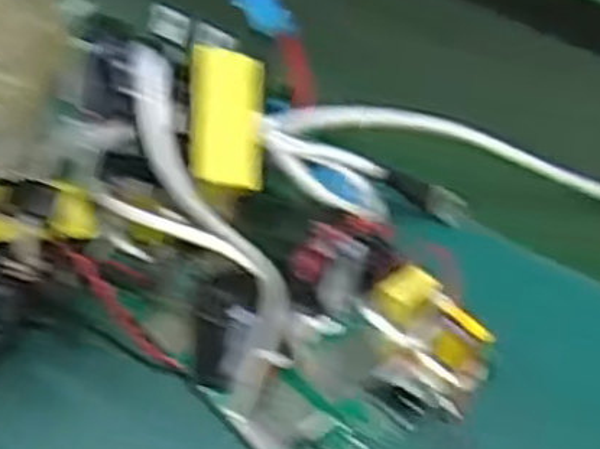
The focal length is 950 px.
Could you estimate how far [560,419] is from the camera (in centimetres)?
47.6

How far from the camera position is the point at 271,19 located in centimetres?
51.2

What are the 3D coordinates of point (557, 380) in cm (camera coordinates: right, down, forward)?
(12.7, 7.8, 48.2)

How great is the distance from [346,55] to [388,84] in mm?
52

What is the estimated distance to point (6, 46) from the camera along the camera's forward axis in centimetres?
30.3

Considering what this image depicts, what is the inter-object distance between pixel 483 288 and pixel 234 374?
16.1cm

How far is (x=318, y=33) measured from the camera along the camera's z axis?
97.6 cm

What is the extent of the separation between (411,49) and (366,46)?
1.76 inches

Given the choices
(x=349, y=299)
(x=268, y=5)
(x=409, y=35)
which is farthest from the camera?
(x=409, y=35)

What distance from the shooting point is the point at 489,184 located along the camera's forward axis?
0.94 m

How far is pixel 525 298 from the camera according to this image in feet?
1.63

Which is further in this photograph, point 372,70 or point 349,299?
point 372,70

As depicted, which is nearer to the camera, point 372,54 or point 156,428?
point 156,428

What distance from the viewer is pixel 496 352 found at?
0.49m

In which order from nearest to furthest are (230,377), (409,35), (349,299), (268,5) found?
(230,377) → (349,299) → (268,5) → (409,35)

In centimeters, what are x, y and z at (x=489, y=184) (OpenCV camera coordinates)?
(18.2, -3.9, 93.8)

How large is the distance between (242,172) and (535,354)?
0.19 metres

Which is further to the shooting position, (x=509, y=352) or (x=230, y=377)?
(x=509, y=352)

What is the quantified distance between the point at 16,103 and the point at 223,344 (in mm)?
137

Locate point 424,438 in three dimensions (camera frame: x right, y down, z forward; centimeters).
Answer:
(5.4, 9.3, 41.7)

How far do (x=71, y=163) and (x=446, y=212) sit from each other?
198 mm

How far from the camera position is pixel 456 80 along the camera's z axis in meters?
0.98

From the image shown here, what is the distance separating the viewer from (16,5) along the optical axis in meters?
0.30
